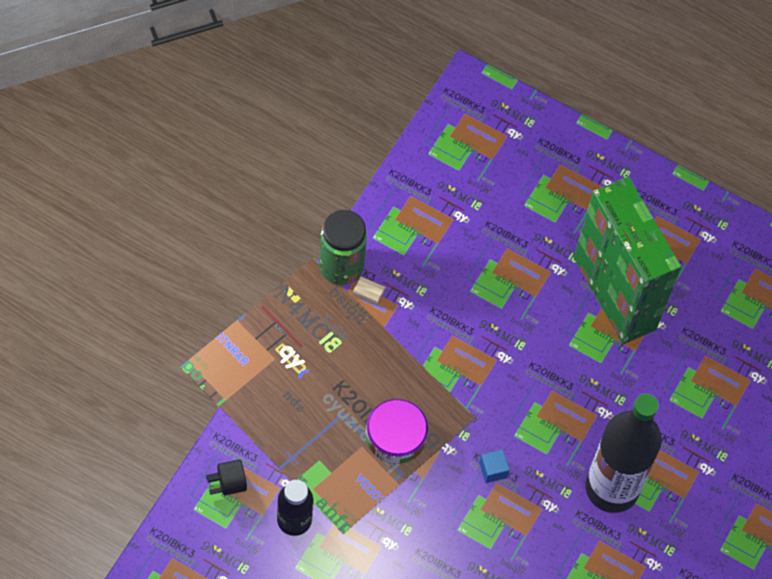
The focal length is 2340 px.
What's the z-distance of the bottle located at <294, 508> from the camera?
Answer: about 3.08 metres
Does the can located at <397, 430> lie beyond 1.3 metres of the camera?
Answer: yes
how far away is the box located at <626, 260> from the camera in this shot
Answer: about 3.16 metres
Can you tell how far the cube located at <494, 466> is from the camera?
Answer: about 3.19 metres
